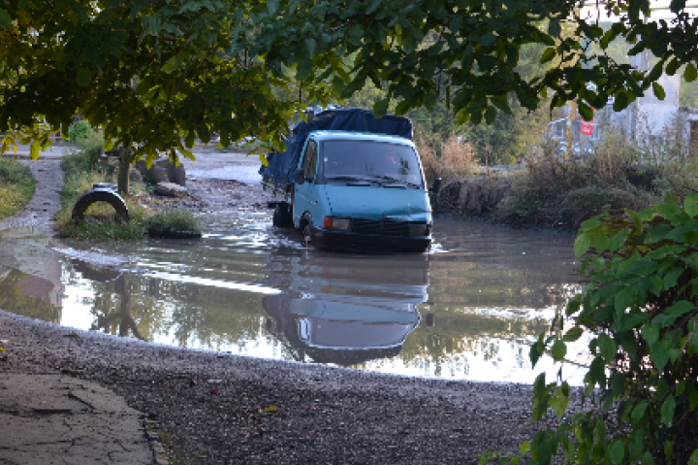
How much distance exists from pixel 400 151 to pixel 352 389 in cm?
1039

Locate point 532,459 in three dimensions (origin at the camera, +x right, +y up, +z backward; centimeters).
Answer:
(68, -84, -306)

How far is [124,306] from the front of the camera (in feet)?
35.5

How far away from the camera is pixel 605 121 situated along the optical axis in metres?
23.5

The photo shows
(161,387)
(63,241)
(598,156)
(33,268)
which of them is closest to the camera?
(161,387)

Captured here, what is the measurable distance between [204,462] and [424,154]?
2306cm

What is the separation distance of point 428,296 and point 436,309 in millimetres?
960

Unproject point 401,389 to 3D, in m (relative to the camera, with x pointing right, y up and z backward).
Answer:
(0.45, -1.35, -7.08)

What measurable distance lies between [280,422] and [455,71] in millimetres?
3040

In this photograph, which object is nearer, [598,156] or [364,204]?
[364,204]

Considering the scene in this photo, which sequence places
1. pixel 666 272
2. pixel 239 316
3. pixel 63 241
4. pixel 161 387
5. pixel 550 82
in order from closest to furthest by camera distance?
1. pixel 666 272
2. pixel 550 82
3. pixel 161 387
4. pixel 239 316
5. pixel 63 241

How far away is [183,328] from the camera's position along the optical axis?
9627 millimetres

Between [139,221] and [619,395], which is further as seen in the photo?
[139,221]

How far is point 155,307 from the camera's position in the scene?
10.8 meters

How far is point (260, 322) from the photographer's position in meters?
10.0

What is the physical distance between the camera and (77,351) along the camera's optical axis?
25.9ft

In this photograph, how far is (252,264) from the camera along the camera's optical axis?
47.9 ft

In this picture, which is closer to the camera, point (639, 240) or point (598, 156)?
point (639, 240)

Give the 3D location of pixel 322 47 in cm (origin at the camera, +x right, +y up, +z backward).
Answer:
(-12, 82, -366)

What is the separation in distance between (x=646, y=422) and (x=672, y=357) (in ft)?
1.47

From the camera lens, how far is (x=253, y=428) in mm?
5857

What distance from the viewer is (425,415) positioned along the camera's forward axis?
6324 millimetres

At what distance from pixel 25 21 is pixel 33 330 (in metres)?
3.94
